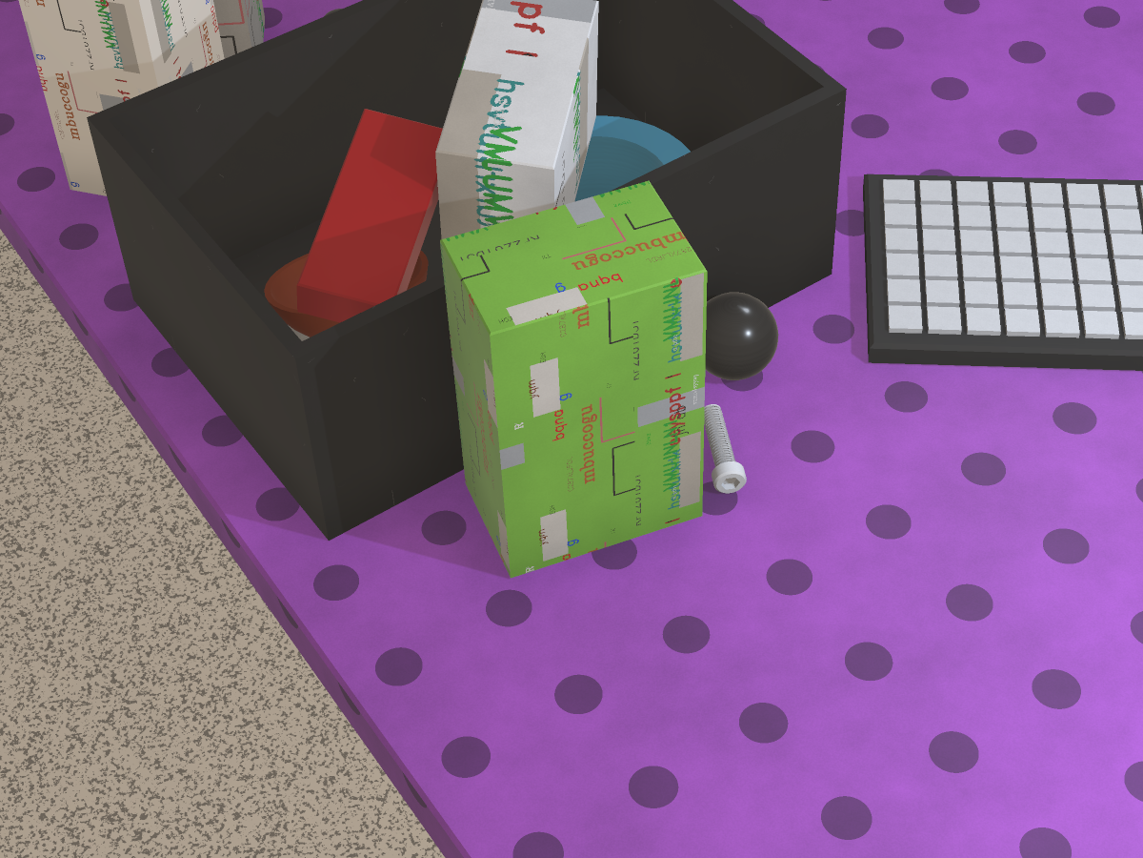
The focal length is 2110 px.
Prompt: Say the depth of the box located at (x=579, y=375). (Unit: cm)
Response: About 87.9 centimeters.

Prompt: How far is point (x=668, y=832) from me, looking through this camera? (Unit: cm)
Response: About 86.5 centimeters.

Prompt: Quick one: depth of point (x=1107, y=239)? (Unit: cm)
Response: About 107.6 centimeters.

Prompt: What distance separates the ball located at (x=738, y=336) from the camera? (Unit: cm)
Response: About 100.6 centimeters.

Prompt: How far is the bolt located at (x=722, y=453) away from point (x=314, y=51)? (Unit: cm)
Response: About 28.7 centimeters.

